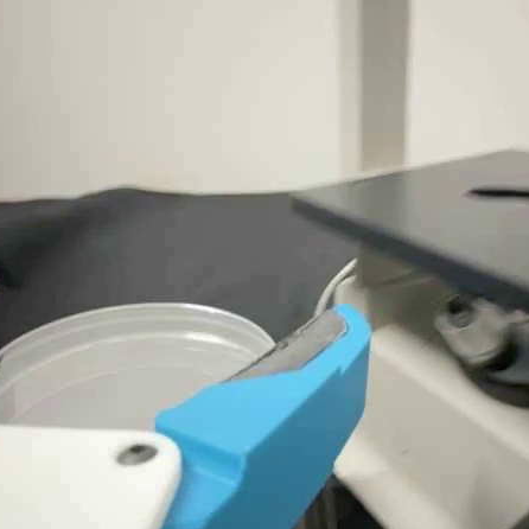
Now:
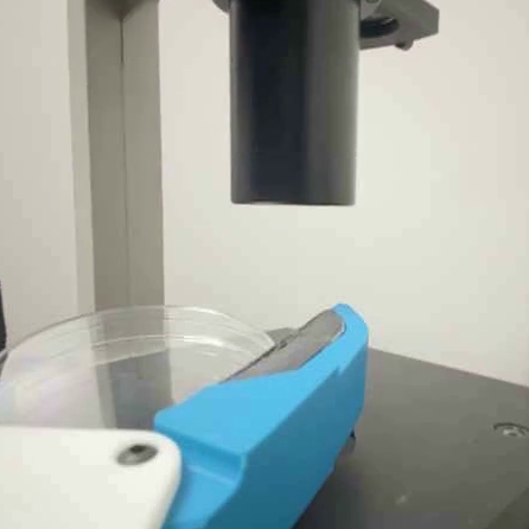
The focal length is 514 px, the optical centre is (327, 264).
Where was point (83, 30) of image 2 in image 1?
out of view
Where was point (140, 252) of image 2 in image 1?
[383, 148]
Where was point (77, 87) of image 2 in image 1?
[349, 2]
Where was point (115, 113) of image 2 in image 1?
[378, 24]
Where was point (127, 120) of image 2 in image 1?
[385, 30]
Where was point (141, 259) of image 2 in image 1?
[383, 154]
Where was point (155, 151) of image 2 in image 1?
[403, 57]
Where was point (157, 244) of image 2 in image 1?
[395, 142]
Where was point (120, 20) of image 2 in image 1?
out of view
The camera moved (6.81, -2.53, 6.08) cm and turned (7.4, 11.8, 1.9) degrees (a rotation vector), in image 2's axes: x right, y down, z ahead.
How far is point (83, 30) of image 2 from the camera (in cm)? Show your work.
Match in image 1: out of view, so can't triangulate
Depth by eye ≈ 24.9 cm
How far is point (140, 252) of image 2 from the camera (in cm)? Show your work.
Match in image 1: (383, 148)
Lens distortion: small
Without the rotation = (383, 148) rotated by (-7.4, -11.8, -1.9) degrees = (274, 216)
Parallax in x = 274 - 140 = 134 px
Pixels from centre = 274 - 327 = -53 px
Depth = (focal length × move right - pixels from centre × move ahead) / parallax = (514 × 6.81 - (-53) × 6.08) / 134 = (3500.34 - (-322.24)) / 134 = 3822.58 / 134 = 28.5 cm
